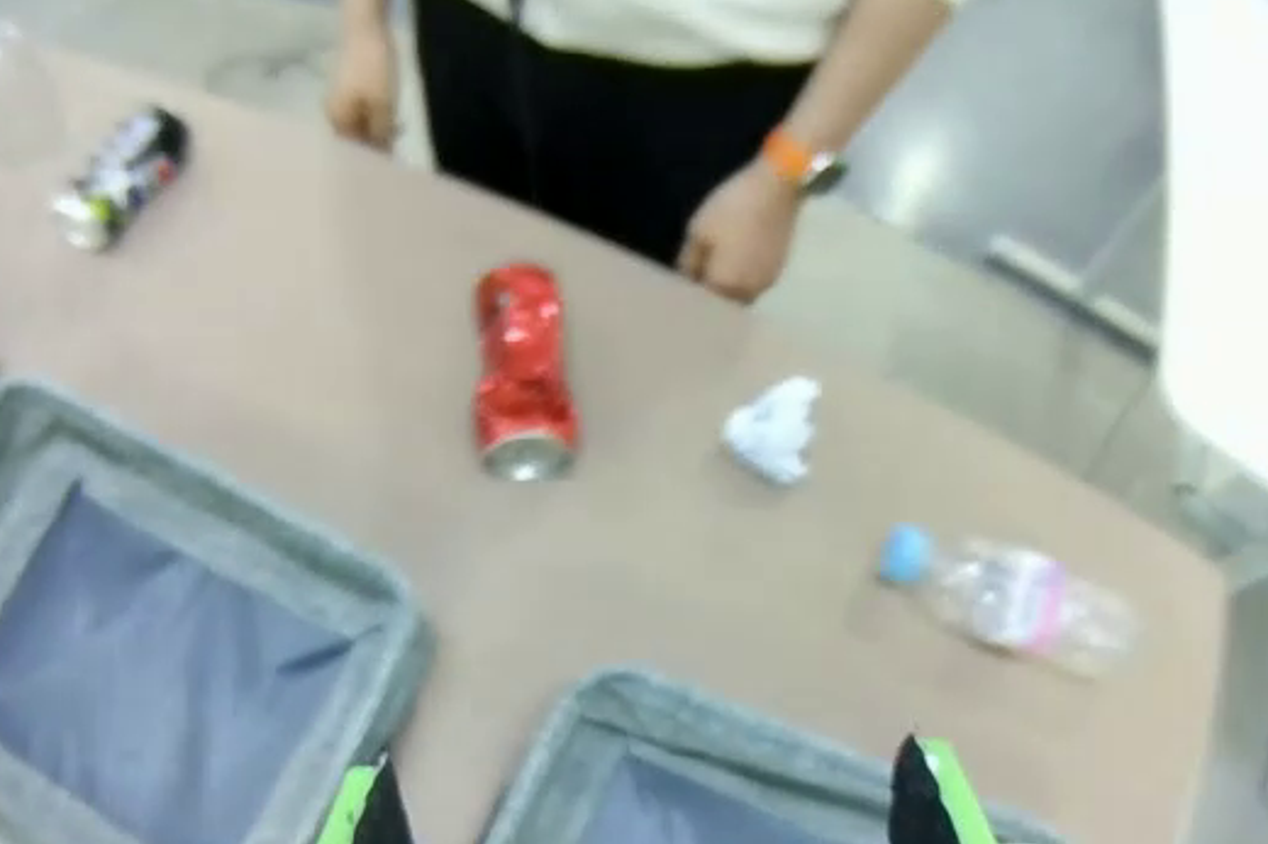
Prompt: What's the grasp width for the red can at [525, 423]? Tell me briefly.
Response: 4.6 cm or so.

Prompt: how long the red can at [525, 423] is? Tell me briefly.
Response: Roughly 12.7 cm at its longest.

Prompt: I want to know how far the black-and-silver can at [142, 157] is from the camera. Tell me briefly.
Response: 52.9 cm.

Prompt: Find the distance between the red can at [525, 423] and the camera. Tell me briefly.
Response: Close to 48.1 cm.

Prompt: Give an estimate of the distance between the black-and-silver can at [142, 157] and the red can at [525, 423]. Tell me briefly.
Response: 35.9 cm or so.

